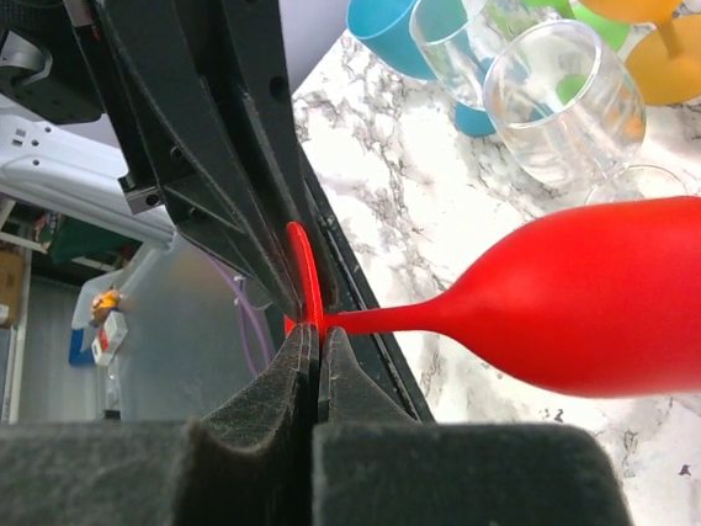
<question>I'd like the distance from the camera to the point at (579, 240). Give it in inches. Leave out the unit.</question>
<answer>6.9</answer>
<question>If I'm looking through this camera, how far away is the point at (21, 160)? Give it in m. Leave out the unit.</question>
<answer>0.452</answer>
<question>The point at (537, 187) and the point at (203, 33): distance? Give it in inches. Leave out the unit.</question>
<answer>13.1</answer>
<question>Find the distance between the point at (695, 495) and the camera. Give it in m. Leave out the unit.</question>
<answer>0.286</answer>
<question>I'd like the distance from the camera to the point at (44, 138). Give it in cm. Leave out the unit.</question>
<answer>46.3</answer>
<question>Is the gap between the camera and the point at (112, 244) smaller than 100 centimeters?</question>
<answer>No.</answer>
